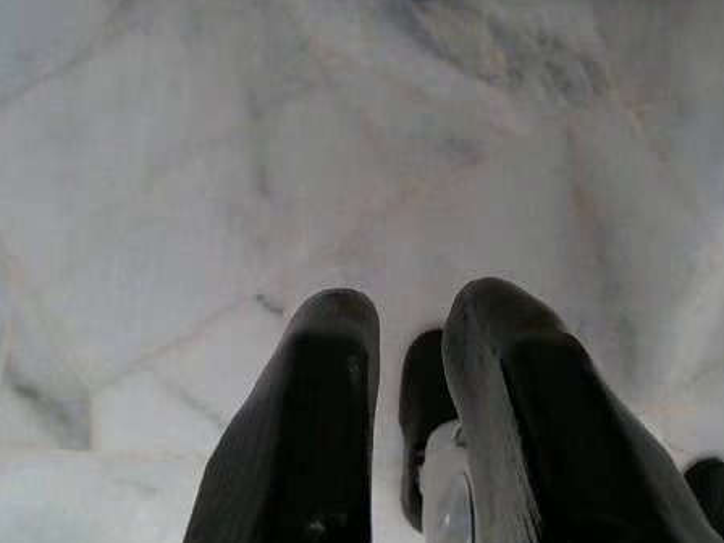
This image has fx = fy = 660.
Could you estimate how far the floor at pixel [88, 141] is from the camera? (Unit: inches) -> It's about 28.1 inches away.
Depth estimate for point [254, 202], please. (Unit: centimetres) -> Depth: 70.4 centimetres.
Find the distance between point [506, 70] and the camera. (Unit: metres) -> I'd say 0.717 metres.
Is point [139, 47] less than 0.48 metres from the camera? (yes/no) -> No
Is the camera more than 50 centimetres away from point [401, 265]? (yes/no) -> Yes
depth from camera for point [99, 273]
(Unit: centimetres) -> It's about 69.7 centimetres away.
